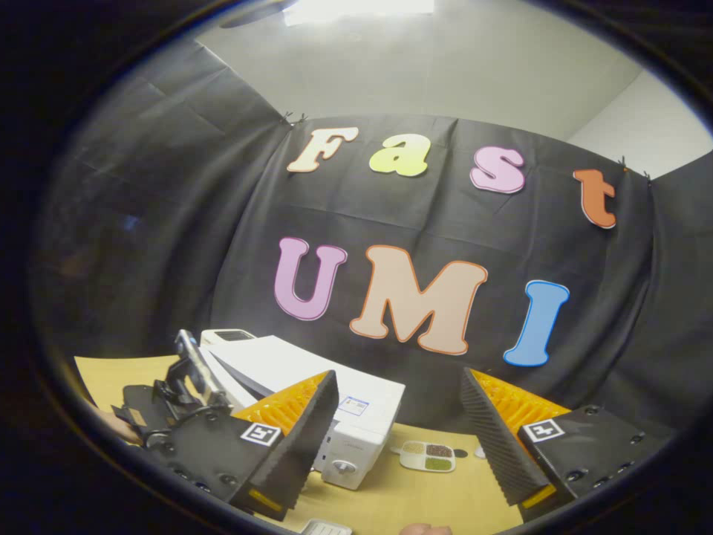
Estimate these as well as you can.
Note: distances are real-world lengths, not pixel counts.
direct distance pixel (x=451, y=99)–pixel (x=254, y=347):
2.065 m
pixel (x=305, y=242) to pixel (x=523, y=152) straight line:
0.897 m
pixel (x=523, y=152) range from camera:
0.630 m
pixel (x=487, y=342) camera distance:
0.575 m
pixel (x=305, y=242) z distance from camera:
0.828 m
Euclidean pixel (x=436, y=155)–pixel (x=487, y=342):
0.729 m
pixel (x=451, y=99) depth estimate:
1.282 m
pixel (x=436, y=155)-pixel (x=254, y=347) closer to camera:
Pixel (x=254, y=347)
